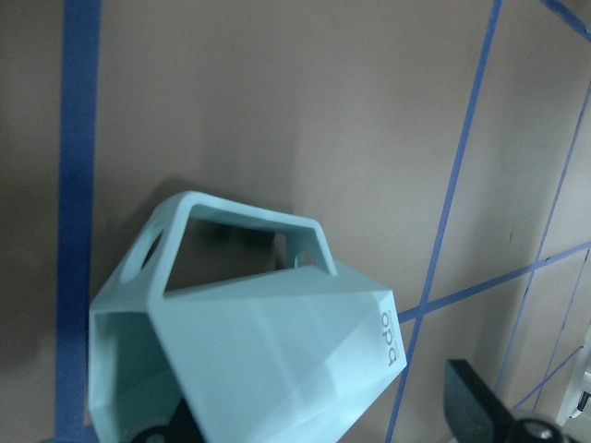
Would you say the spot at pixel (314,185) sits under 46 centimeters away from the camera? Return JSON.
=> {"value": true}
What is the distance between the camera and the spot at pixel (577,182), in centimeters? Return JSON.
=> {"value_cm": 51.1}
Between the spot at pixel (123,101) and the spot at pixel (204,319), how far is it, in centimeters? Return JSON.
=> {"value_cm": 7.4}
